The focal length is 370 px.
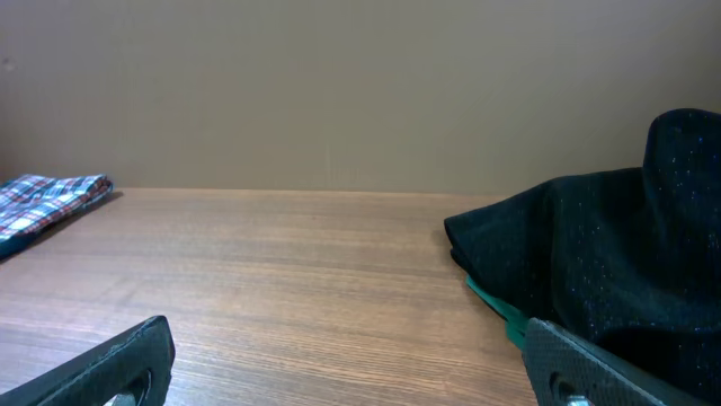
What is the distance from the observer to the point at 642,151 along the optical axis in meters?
0.52

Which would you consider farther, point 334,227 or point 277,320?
point 334,227

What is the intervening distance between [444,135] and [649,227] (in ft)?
1.03

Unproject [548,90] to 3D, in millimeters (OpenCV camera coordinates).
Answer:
(270, -157, 512)

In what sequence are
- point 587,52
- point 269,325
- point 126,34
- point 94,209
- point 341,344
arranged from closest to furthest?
point 341,344 → point 269,325 → point 587,52 → point 126,34 → point 94,209

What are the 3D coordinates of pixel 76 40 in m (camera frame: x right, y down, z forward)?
(-0.502, -0.290, 0.646)

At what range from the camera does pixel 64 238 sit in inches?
22.78

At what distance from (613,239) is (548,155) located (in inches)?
10.68

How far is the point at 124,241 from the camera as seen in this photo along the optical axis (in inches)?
21.81

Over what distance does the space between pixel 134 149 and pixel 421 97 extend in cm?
57.2

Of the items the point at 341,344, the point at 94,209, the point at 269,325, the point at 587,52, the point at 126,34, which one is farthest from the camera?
the point at 94,209

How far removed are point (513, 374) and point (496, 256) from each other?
12.4 centimetres

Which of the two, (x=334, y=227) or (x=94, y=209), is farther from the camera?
(x=94, y=209)

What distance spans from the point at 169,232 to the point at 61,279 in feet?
0.47

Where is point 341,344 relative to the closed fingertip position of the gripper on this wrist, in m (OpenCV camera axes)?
(-0.014, 0.096, 0.241)

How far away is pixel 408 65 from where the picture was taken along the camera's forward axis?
21.21 inches

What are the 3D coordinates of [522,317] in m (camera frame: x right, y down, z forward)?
(0.153, 0.107, 0.337)

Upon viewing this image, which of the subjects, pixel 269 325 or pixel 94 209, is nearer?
pixel 269 325

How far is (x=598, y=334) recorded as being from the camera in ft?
0.72

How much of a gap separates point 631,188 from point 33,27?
0.97 m

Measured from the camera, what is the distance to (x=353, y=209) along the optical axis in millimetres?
589

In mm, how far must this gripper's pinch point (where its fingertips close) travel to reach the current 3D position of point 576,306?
220

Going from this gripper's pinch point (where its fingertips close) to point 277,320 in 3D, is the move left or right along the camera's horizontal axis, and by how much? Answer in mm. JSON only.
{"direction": "left", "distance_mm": 81}

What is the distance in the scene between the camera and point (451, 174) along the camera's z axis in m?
0.60

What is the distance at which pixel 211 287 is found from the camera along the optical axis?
0.43 metres

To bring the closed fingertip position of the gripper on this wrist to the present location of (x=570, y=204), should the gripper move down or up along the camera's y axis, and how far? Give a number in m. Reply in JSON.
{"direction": "up", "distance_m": 0.032}

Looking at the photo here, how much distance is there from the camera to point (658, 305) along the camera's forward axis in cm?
23.1
